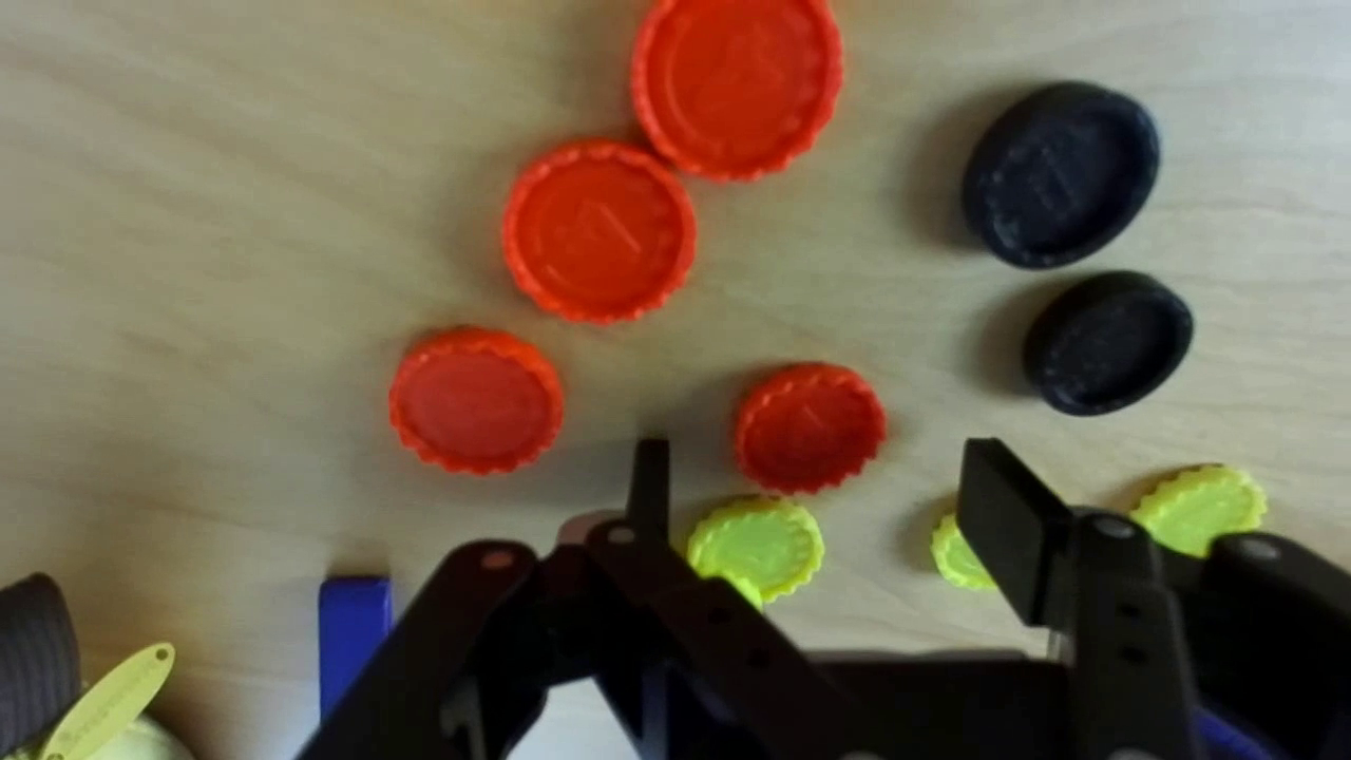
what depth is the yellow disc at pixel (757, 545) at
Looks like 179mm.
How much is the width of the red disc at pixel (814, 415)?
About 32mm across.
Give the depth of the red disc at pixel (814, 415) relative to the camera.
It's about 159mm away.
